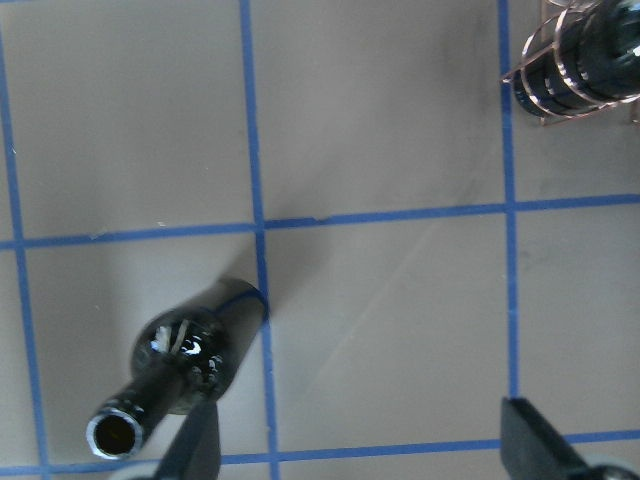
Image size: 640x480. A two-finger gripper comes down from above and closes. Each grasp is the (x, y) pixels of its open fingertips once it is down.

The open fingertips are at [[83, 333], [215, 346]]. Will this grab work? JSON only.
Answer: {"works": false, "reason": "misses"}

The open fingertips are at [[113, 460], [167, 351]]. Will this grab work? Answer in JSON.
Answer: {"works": true}

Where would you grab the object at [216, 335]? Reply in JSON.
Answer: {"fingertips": [[101, 360], [190, 440]]}

